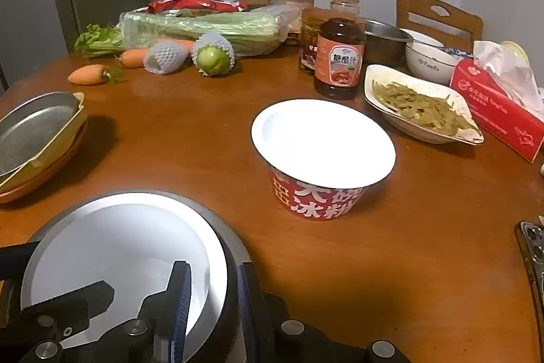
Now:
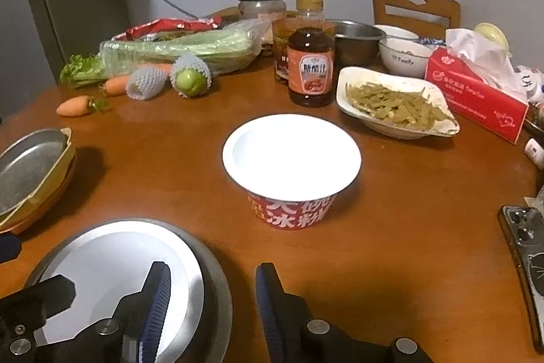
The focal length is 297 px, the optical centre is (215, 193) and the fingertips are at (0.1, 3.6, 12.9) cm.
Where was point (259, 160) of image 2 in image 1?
[287, 142]
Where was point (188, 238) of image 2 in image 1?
[208, 216]
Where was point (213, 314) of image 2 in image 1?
[236, 305]
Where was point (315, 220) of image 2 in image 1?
[342, 212]
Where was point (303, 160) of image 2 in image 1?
[333, 149]
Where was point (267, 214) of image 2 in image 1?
[294, 200]
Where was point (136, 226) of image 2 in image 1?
[149, 199]
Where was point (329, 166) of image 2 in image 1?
[362, 156]
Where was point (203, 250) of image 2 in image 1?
[224, 230]
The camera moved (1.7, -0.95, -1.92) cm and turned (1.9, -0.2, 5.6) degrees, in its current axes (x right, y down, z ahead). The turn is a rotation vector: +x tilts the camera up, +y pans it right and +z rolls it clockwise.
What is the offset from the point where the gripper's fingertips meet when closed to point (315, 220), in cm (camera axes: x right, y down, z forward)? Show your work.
Match in image 1: (342, 212)
Lens distortion: too large to triangulate
Estimated depth ≈ 22.8 cm
Right of the camera ≈ 8.0 cm
Down from the camera ≈ 2.1 cm
From the fingertips = (right, down, depth) - fingertips = (8.0, 2.1, 22.8) - (0.1, 3.6, 12.9) = (7.9, -1.5, 9.9) cm
Between the fingers? no
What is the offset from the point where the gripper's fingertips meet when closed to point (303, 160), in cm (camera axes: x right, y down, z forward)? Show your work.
Match in image 1: (333, 149)
Lens distortion: too large to triangulate
Estimated depth ≈ 25.3 cm
Right of the camera ≈ 7.8 cm
Down from the camera ≈ -2.9 cm
From the fingertips = (right, down, depth) - fingertips = (7.8, -2.9, 25.3) - (0.1, 3.6, 12.9) = (7.7, -6.5, 12.4) cm
Between the fingers? no
